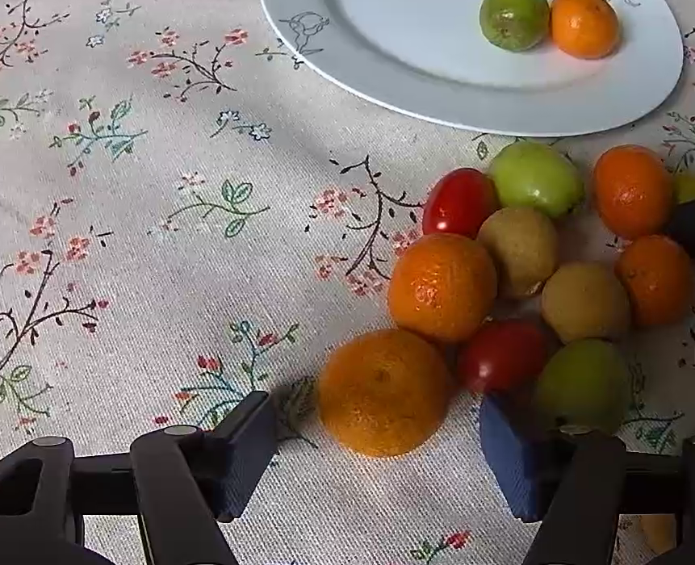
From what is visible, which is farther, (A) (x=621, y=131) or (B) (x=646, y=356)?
(A) (x=621, y=131)

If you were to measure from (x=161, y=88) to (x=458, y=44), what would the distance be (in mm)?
127

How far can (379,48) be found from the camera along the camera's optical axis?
23.8cm

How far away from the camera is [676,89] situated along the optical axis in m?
0.240

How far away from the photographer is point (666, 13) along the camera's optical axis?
252 mm

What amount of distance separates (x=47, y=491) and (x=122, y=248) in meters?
0.128

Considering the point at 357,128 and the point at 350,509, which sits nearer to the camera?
the point at 350,509

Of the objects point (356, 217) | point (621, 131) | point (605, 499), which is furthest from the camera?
point (621, 131)

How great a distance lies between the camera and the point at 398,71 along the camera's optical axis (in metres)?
0.225

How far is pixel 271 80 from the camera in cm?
23.5

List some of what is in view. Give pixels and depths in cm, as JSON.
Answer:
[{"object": "green fruit", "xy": [512, 14], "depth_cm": 22.3}, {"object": "small orange", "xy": [584, 23], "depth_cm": 22.4}, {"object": "white plate", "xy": [382, 41], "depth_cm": 24.2}, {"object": "large orange", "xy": [383, 392], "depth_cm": 14.6}]

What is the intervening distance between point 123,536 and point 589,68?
250 millimetres

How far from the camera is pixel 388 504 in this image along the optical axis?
15.5cm

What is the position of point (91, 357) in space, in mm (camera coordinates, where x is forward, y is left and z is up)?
(175, 80, -24)

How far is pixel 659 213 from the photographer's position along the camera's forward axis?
18.0 cm

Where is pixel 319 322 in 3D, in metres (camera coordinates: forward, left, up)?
(0.183, 0.009, -0.012)

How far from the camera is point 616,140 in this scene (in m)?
0.218

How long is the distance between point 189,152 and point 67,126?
0.200ft
